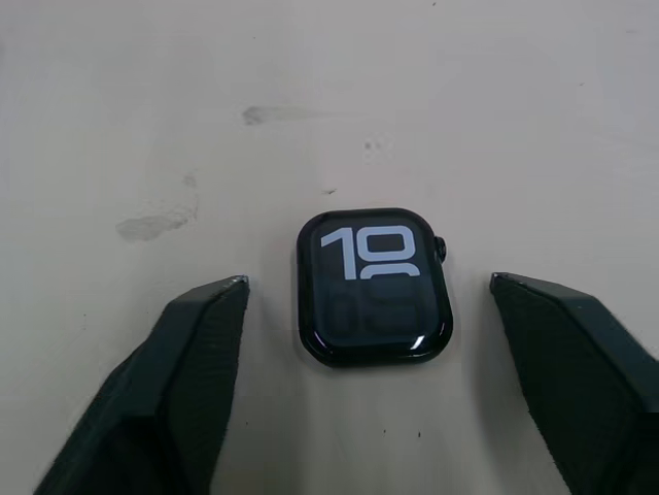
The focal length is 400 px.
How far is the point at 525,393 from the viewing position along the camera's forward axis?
8.7 cm

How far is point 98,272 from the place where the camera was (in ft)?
0.346

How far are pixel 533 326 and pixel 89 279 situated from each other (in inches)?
4.23

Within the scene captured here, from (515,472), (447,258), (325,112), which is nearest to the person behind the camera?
(515,472)

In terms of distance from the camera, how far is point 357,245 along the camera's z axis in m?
0.099

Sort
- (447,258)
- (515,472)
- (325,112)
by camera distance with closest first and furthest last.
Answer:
(515,472) < (447,258) < (325,112)

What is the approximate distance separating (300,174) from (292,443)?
0.073m

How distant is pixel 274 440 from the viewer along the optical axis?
8.5 centimetres

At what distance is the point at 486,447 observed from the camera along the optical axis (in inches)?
3.33

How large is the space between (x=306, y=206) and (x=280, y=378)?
0.159 feet

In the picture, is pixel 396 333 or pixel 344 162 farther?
pixel 344 162

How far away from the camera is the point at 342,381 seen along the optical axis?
92 millimetres

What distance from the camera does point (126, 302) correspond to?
0.332 ft

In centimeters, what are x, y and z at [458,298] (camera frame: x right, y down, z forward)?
(3.2, 1.3, 10.2)

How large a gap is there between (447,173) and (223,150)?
0.070 m

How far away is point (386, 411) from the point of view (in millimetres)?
88

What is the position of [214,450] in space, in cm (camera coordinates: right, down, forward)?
(-2.2, 4.0, 7.9)

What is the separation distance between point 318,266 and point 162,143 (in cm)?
7.0

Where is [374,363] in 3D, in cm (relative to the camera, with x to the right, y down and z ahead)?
(1.0, 2.6, 9.1)

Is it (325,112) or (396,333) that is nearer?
(396,333)

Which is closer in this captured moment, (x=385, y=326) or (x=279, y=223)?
(x=385, y=326)

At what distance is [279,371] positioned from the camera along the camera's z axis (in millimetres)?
92

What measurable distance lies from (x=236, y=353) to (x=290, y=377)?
0.045ft
